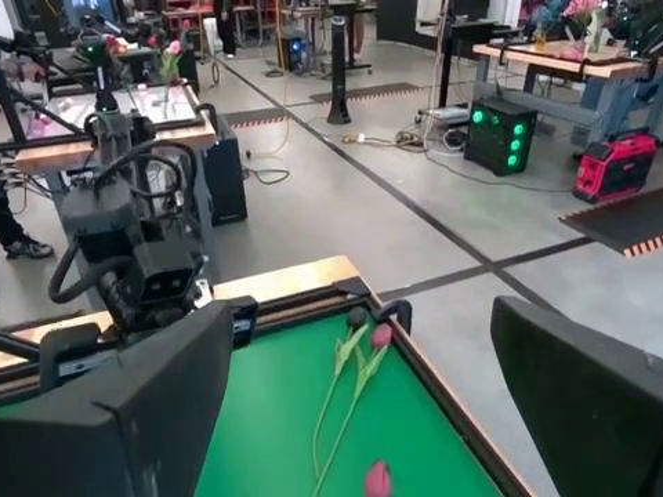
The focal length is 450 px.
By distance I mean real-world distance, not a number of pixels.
Straight-line distance, the point at [40, 262] to the point at [611, 152]?
About 350 centimeters.
For the point at [549, 271] and the point at [279, 225], whose distance to the camera is larger?
The point at [279, 225].
Which of the point at [40, 262] or the point at [82, 311] is the shorter distance from the camera?
The point at [82, 311].
Is the gap between the camera and the point at [611, 152] smaller than 200 centimeters?
No.
need distance the point at [141, 68] to the point at [549, 271]
About 255 centimeters.
For my depth test, please say which of the point at [141, 68] and the point at [297, 409] is the farther object.
The point at [141, 68].
If you measured straight from the point at [297, 409] to the point at [279, 225] with a ruler, what would you get?
About 221 centimeters.
